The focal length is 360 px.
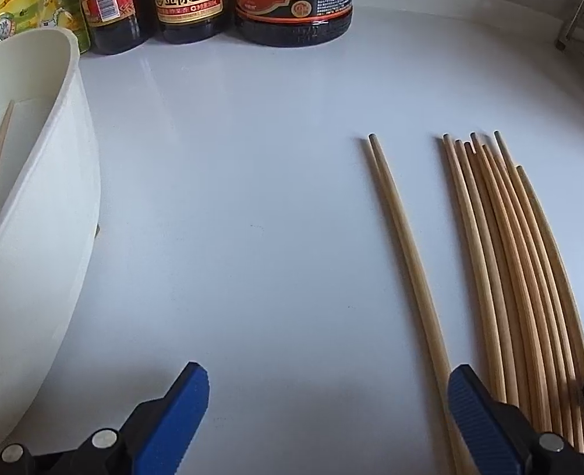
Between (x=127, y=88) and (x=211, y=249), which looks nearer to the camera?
(x=211, y=249)

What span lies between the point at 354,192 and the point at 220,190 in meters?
0.071

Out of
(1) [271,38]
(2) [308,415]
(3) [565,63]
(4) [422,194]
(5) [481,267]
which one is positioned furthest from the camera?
(3) [565,63]

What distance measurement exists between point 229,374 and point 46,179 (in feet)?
0.346

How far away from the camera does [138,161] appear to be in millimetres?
202

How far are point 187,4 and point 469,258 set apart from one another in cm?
27.8

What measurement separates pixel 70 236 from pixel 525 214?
233 mm

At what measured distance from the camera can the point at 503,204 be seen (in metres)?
0.172

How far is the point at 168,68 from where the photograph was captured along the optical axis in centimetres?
25.6

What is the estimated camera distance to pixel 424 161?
198mm

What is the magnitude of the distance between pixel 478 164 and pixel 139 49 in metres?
0.302

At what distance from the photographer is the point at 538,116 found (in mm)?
230

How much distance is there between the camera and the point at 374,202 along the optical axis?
0.182 meters

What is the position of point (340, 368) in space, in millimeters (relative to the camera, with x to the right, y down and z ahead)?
(20, 54, 140)

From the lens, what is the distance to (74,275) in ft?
0.452

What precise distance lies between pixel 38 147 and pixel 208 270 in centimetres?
9.5

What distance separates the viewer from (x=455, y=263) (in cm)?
16.4

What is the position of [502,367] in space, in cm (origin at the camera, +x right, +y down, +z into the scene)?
(9.4, 5.7, 13.2)

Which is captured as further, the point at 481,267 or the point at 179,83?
the point at 179,83

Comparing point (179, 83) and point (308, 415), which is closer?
point (308, 415)

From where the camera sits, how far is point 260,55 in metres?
0.257

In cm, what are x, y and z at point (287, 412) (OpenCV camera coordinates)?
(-0.3, 7.0, 13.1)

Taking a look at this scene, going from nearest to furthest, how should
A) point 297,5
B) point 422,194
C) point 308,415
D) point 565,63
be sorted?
point 308,415 → point 422,194 → point 297,5 → point 565,63
